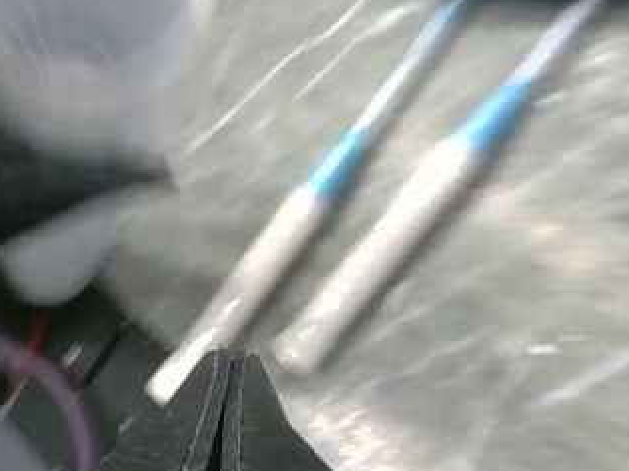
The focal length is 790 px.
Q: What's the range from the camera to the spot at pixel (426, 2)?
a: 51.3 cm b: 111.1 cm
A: a
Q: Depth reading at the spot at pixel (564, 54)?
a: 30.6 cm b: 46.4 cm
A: b
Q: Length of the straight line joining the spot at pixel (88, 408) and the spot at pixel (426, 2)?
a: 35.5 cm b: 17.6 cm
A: a
